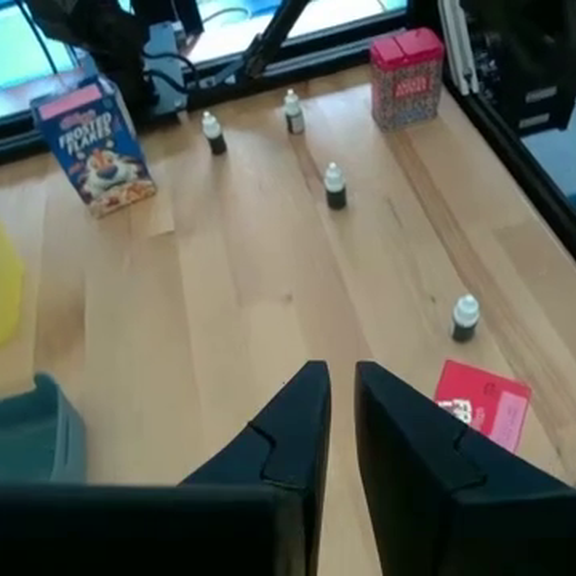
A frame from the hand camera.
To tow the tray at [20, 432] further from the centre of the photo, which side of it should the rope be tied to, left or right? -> left
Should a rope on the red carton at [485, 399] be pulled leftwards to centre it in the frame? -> yes
